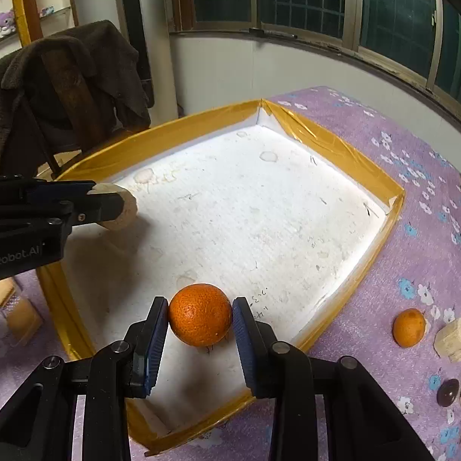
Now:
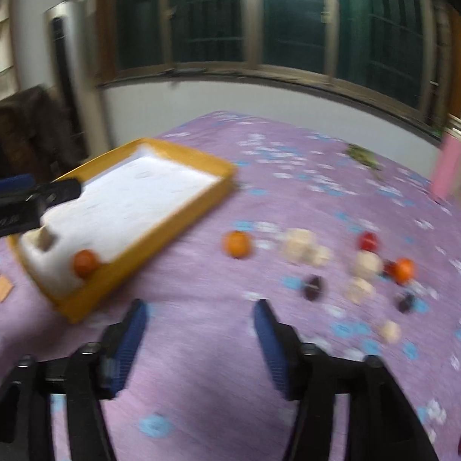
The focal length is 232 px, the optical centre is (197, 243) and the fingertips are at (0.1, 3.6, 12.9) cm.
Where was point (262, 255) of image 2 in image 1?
[421, 342]
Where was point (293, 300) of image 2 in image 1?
[430, 406]
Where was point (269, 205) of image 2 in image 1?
[425, 258]
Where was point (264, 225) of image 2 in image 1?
[424, 293]
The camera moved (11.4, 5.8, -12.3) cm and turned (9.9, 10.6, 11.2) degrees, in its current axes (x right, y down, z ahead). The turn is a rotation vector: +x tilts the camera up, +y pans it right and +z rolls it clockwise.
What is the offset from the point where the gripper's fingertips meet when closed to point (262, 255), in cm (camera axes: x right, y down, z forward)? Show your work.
Same point in image 1: (421, 342)
Lens distortion: too large to triangulate
Estimated depth: about 26.4 cm
Right of the camera: about 7.6 cm
Down from the camera: about 1.4 cm
From the fingertips = (right, down, depth) - fingertips = (7.6, 1.4, 26.4) - (0.1, 3.6, 12.9) = (7.5, -2.2, 13.5) cm
Between the fingers? no
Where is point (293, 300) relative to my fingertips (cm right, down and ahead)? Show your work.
Same point in image 1: (430, 406)
Lens distortion: too large to triangulate
Estimated depth: about 21.9 cm
Right of the camera: about 9.9 cm
Down from the camera: about 5.8 cm
From the fingertips = (right, down, depth) - fingertips = (9.9, 5.8, 21.9) - (0.1, 3.6, 12.9) = (9.8, 2.2, 9.0) cm
Between the fingers? no
